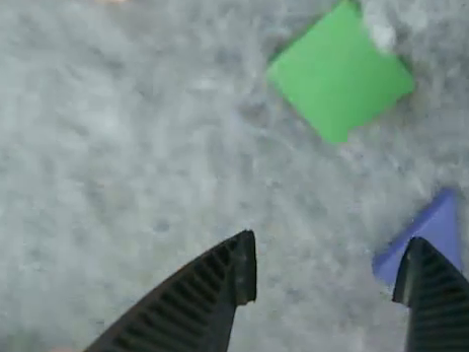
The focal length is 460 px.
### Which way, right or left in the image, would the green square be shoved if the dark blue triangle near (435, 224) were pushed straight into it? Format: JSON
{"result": "left"}

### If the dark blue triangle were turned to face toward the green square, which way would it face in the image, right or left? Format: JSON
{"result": "left"}

